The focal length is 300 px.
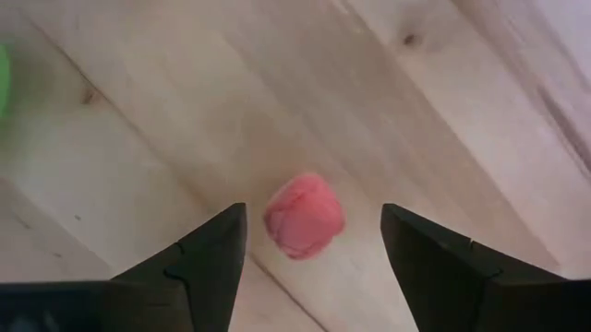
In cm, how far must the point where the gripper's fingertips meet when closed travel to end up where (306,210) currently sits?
0.7

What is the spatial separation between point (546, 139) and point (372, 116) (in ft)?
0.28

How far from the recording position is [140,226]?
0.380ft

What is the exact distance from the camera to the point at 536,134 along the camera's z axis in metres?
0.14

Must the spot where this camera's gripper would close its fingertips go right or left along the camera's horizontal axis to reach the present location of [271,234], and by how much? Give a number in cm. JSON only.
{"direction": "left", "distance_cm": 1.9}

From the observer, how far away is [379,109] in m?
0.12

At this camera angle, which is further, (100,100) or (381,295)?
(381,295)

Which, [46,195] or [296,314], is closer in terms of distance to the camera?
[46,195]

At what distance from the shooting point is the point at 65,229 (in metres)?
0.11

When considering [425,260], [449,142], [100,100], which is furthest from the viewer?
[449,142]

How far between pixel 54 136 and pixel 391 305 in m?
0.15

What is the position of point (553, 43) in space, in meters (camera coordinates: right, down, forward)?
(0.112, -0.052, 0.128)

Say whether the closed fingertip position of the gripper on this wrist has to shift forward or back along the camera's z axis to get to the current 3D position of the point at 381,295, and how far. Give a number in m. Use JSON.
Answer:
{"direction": "forward", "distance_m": 0.025}

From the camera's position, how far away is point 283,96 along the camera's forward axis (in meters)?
0.12

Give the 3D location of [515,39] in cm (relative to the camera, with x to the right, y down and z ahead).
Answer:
(9.5, -5.3, 12.7)

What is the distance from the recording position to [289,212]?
0.366 ft

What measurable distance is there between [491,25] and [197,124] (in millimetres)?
127

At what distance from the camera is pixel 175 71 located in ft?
0.36

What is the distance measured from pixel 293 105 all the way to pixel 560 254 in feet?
0.49

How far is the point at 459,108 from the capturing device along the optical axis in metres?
0.13

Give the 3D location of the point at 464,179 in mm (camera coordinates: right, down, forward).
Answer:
(75, 7, 132)

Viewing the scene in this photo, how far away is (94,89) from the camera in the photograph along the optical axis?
0.11 m

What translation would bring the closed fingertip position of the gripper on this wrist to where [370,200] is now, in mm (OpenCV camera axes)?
(22, -3, 17)

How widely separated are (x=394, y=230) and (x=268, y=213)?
0.154ft

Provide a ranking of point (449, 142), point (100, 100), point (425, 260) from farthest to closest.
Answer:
point (449, 142)
point (100, 100)
point (425, 260)

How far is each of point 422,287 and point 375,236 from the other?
4.7cm
